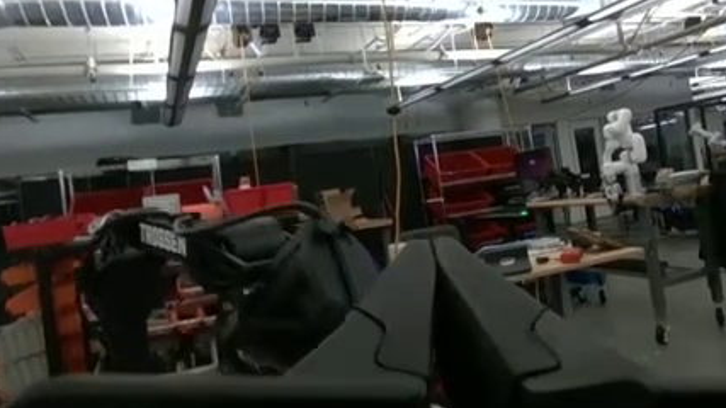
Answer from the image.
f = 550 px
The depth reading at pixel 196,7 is 262 centimetres.
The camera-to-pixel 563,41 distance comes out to 517 centimetres.
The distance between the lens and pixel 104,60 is 451 centimetres.
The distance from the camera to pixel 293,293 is 39 centimetres.
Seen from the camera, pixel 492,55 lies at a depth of 512 centimetres.
